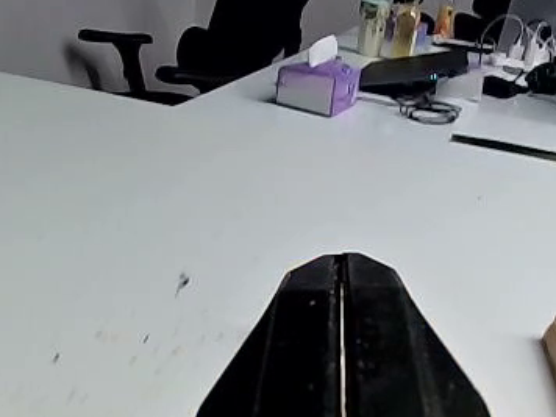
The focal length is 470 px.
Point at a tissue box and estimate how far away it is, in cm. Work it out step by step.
Position in the image: (324, 89)
Edges: (278, 73), (357, 93)
Span in pixels = √((357 − 278)² + (93 − 73)²) = 81 px
True span ≈ 12.6 cm
Depth = focal length × true span / span in pixels = 470 × 12.6 / 81 = 73.1 cm
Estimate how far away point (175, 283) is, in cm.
30.4
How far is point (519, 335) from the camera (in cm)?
30.4
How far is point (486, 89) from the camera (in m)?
1.01
